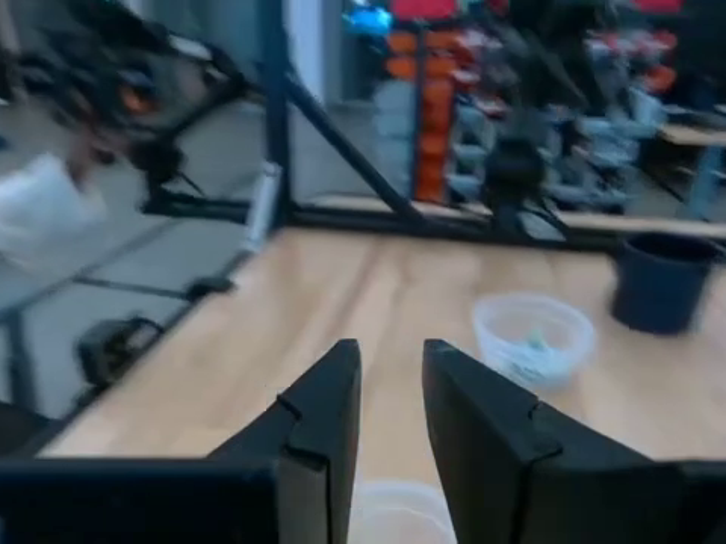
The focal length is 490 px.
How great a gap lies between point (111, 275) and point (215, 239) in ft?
2.134

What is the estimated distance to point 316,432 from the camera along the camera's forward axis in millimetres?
64

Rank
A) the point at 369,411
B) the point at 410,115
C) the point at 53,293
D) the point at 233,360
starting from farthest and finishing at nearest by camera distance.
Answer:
the point at 410,115 > the point at 53,293 > the point at 233,360 > the point at 369,411

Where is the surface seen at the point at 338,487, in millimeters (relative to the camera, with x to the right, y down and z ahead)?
(-4, 30, 67)

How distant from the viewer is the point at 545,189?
711mm

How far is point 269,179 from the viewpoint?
77.0 centimetres

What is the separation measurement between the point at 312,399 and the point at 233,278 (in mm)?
592

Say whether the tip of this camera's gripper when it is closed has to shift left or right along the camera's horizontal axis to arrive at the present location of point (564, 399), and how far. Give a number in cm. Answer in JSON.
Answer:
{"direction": "right", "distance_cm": 17.0}

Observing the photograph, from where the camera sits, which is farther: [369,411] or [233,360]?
[233,360]

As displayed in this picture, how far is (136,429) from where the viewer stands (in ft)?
1.279

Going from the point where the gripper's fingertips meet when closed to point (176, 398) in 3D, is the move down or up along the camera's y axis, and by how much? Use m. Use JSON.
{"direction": "down", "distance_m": 0.093}

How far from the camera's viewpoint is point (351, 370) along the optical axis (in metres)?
0.087

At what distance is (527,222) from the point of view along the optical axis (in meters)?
0.735

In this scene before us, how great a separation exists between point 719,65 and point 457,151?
1697mm

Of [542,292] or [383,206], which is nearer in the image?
[542,292]

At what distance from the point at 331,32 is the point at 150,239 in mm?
3007

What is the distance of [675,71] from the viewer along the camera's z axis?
2114mm

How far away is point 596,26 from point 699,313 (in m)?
0.330

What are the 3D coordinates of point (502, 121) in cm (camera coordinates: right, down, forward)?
(17.4, -18.8, 62.0)

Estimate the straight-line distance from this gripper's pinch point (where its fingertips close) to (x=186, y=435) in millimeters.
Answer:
332

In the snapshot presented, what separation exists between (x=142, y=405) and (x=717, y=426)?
1.577 ft

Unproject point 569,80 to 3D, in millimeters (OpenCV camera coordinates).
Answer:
(211, -196, 510)

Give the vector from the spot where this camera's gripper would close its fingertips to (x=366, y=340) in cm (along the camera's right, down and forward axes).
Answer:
(-0.2, 5.3, 40.3)

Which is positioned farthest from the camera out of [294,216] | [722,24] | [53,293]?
[722,24]

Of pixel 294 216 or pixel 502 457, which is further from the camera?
pixel 294 216

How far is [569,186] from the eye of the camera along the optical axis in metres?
2.347

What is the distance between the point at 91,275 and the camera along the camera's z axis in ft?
8.183
